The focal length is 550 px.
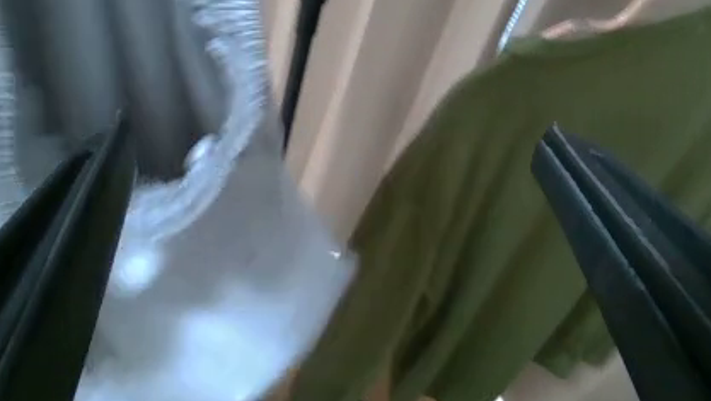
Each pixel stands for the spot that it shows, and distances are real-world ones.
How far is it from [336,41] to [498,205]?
558mm

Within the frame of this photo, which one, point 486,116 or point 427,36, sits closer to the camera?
point 486,116

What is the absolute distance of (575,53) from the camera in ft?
1.36

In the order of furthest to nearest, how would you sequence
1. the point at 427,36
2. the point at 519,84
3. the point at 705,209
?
the point at 427,36 > the point at 705,209 > the point at 519,84

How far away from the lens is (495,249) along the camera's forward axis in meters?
0.56

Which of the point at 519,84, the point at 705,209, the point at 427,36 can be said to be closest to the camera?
the point at 519,84

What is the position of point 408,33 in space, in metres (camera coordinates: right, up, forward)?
(0.075, 0.244, 0.811)

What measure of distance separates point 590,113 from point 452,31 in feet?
1.15

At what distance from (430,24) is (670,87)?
37.1 cm

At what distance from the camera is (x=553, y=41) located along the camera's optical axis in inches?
15.91

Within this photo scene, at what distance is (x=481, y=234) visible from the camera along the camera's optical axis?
1.806 feet

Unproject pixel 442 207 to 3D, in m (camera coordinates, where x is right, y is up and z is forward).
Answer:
(0.079, -0.006, 0.531)

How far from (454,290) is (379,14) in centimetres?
47.1

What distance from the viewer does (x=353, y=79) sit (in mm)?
990

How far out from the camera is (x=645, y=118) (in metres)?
0.49

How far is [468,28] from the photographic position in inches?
30.04

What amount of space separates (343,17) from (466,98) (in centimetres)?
56.0

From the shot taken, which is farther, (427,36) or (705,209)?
(427,36)

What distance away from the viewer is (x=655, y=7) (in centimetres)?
41.1

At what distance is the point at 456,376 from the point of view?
29.24 inches

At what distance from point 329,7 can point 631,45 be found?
1.946 ft

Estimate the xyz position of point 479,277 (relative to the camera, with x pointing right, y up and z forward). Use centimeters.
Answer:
(12.5, -7.8, 59.3)
